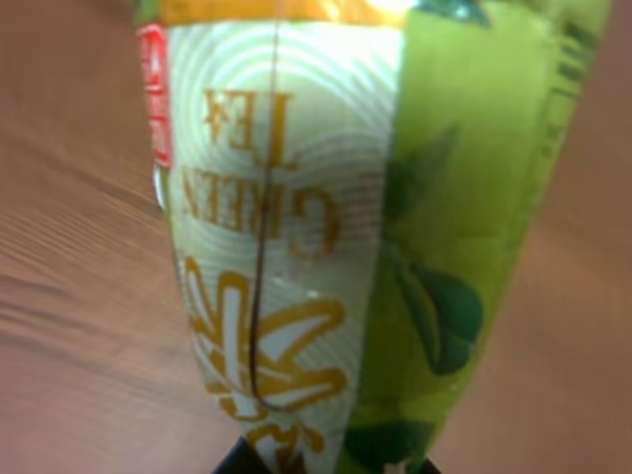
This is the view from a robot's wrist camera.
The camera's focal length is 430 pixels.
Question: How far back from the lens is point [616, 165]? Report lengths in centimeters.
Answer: 42.4 cm

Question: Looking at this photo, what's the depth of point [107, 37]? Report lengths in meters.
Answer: 0.427 m

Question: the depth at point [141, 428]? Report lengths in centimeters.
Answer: 30.7 cm

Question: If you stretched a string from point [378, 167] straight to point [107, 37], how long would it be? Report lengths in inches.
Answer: 18.2 in

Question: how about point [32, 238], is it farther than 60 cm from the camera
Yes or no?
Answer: no

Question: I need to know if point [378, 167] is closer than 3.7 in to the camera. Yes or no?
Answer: yes

